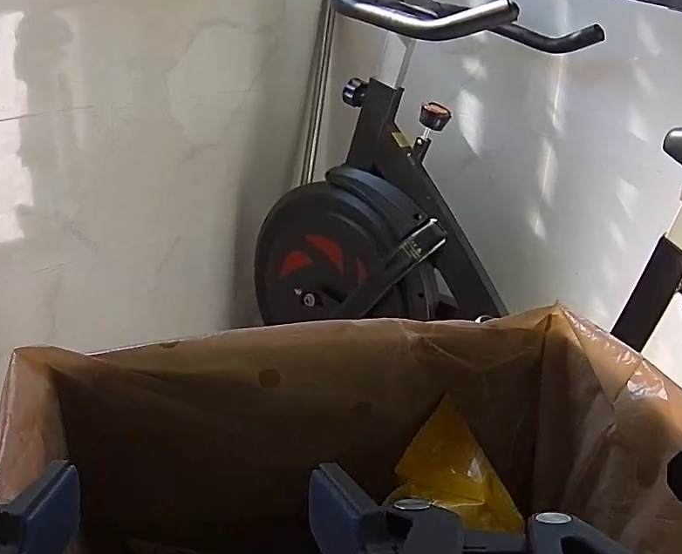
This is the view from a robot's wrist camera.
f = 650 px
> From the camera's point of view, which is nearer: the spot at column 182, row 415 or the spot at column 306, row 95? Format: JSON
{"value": "spot at column 182, row 415"}
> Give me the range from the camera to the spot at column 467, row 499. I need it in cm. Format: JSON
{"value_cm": 30.2}
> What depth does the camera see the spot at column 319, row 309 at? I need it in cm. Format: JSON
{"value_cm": 132.2}
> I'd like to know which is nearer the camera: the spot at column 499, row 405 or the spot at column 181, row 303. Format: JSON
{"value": "spot at column 499, row 405"}
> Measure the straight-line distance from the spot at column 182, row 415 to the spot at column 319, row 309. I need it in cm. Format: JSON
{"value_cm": 102.0}
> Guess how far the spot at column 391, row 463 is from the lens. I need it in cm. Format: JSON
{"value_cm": 34.2}
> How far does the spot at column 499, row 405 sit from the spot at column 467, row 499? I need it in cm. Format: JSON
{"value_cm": 7.3}
